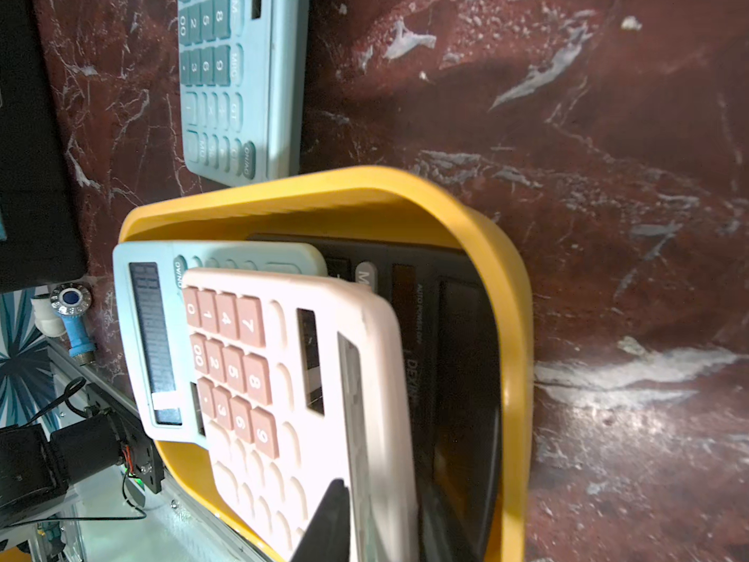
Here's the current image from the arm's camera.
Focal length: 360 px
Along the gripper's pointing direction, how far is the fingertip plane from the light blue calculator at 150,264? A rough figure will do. about 13 cm
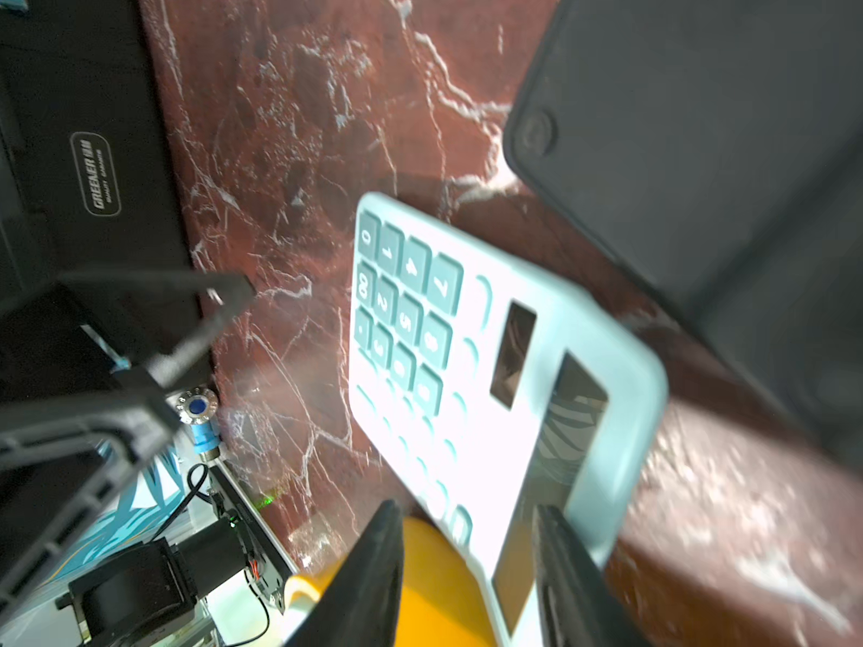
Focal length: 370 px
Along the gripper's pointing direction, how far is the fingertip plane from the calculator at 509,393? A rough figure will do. about 3 cm
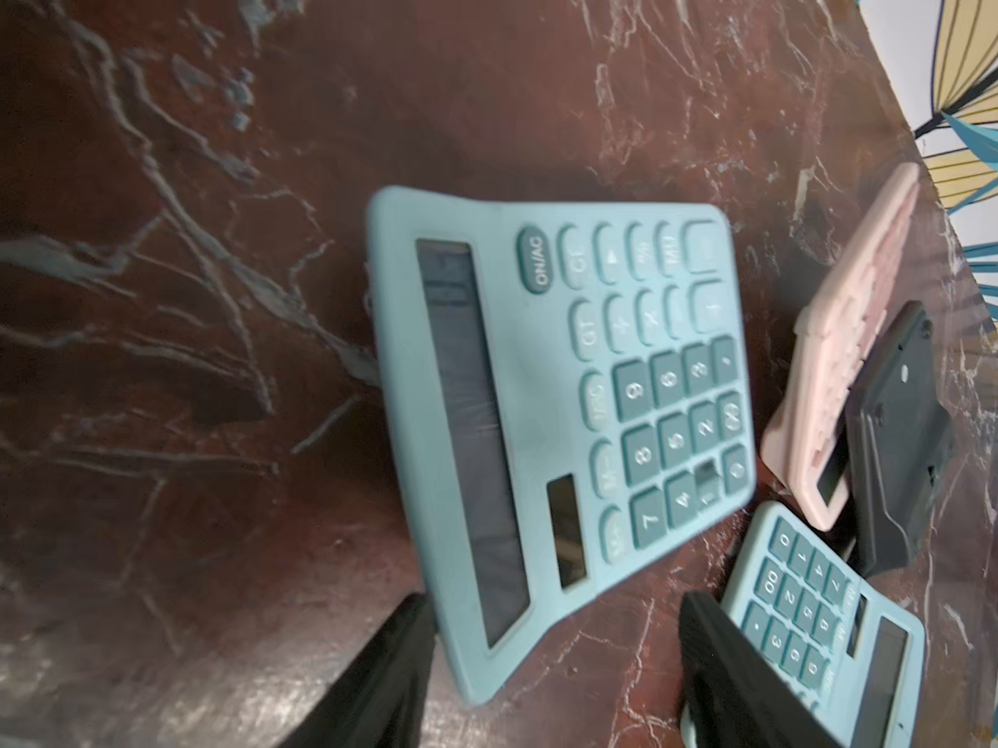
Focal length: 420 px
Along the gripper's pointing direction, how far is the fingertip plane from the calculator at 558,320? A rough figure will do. about 5 cm
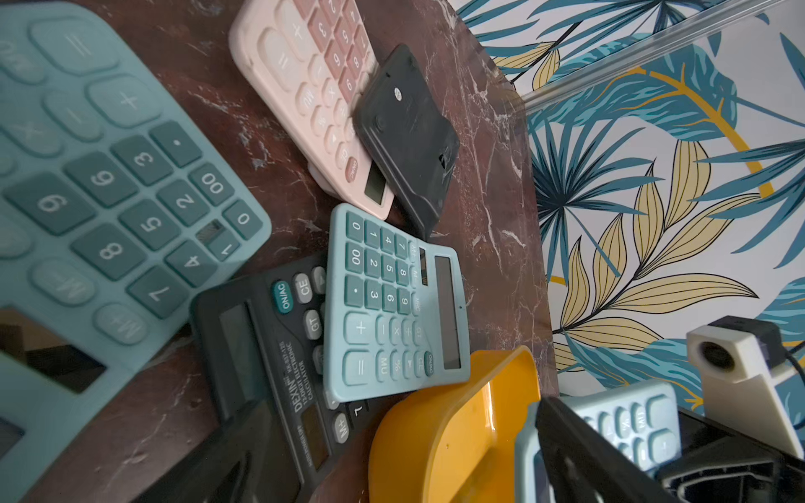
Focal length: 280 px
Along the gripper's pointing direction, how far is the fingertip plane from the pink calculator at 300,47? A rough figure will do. about 11 cm
